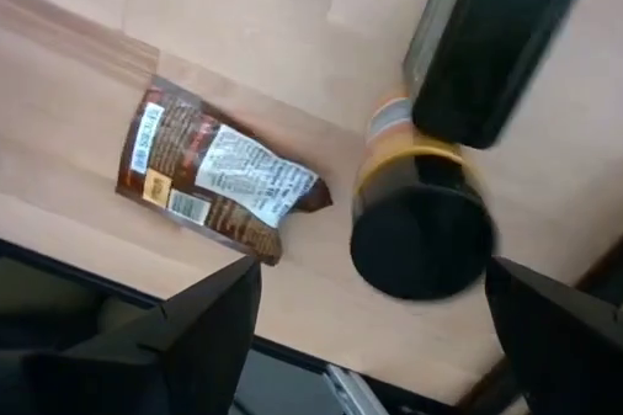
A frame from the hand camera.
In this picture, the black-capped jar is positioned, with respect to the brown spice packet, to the right.
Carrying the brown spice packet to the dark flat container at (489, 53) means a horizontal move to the right in the frame.
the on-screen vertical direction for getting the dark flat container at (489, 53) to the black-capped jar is down
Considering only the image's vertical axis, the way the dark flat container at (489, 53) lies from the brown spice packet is up.
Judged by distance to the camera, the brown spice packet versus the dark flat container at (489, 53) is farther.
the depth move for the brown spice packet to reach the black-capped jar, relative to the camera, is closer
